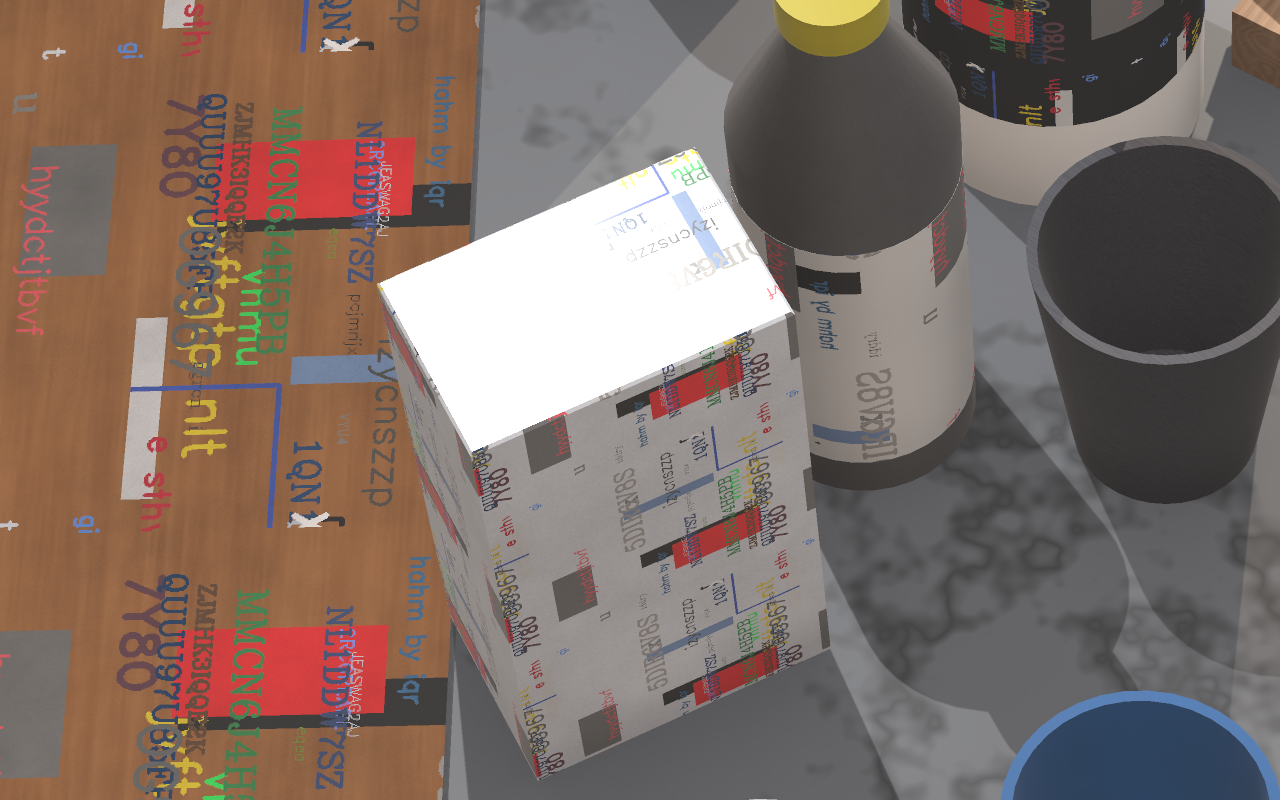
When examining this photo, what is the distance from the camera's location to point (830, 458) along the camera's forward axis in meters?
1.48

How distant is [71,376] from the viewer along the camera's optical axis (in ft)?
7.62

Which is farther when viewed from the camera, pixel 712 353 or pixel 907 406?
pixel 907 406

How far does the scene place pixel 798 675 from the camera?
1.46m

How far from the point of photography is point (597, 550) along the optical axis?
1373mm

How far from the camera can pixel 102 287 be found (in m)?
2.35

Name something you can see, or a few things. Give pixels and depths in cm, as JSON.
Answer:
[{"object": "bottle", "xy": [861, 233], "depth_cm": 138.9}]

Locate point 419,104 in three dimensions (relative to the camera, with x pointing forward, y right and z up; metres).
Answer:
(2.389, -0.100, 0.134)

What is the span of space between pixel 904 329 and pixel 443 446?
15.0 centimetres

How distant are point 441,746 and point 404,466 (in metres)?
0.14

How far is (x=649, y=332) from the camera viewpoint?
132.8 centimetres

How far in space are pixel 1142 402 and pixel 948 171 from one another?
0.09 metres

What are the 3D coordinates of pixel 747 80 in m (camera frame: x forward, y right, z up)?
(1.388, 0.028, 0.084)

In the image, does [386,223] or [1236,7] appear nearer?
[1236,7]

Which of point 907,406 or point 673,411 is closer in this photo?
point 673,411

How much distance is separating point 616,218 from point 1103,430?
0.591 feet

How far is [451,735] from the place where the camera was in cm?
146.3

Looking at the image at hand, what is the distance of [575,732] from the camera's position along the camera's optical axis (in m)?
1.44
